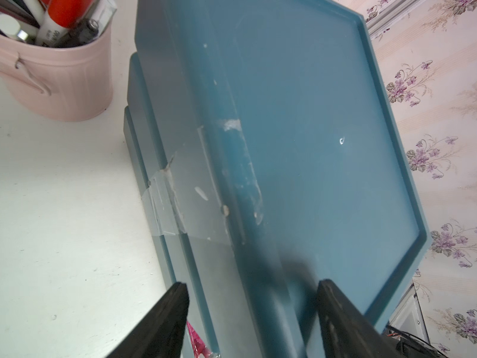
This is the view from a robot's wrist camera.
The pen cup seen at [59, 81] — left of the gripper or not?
Yes

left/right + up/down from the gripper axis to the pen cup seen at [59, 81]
Left: 16.3 centimetres, up: 7.9 centimetres

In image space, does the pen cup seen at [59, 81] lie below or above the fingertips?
Above

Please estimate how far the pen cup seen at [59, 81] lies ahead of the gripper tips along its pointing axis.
~12.2 centimetres

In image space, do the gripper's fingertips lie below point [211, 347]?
No

